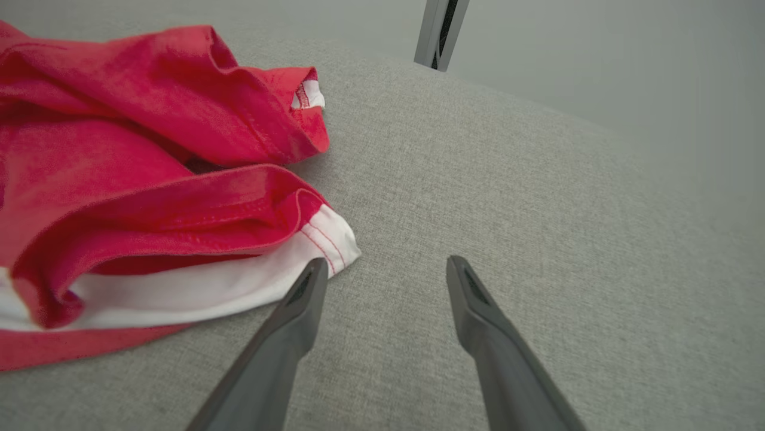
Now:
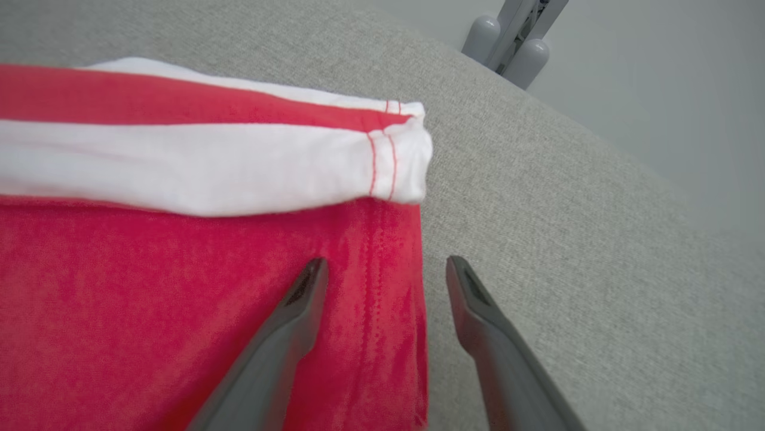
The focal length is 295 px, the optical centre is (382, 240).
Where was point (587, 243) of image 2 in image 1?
[462, 99]
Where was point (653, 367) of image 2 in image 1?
[510, 138]
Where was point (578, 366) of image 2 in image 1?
[465, 134]
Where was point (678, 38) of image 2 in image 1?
[515, 46]
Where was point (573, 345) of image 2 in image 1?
[461, 128]
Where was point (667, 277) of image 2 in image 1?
[511, 112]
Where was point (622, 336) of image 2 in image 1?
[488, 127]
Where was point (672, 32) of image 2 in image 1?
[510, 43]
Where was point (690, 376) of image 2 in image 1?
[534, 143]
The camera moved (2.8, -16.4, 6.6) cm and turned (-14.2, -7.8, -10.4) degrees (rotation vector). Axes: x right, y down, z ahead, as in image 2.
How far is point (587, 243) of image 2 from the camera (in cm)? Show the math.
Match in image 1: (462, 99)
Lens distortion: small
Corrected for the turn = (462, 99) rotated by (14.2, 7.8, 10.4) degrees = (564, 9)
Disparity in y = 9 - 243 = -234 px
Pixels from centre = 9 - 240 = -231 px
Depth = (focal length * move down - pixels from centre * move ahead) / disparity = (295 * (-16.4) - (-231) * 6.6) / (-234) = (-4838 - (-1524.6)) / (-234) = -3313.4 / (-234) = 14.2 cm
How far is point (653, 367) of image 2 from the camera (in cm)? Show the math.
Match in image 1: (510, 138)
Lens distortion: too large to triangulate
Estimated depth ~ 12.2 cm
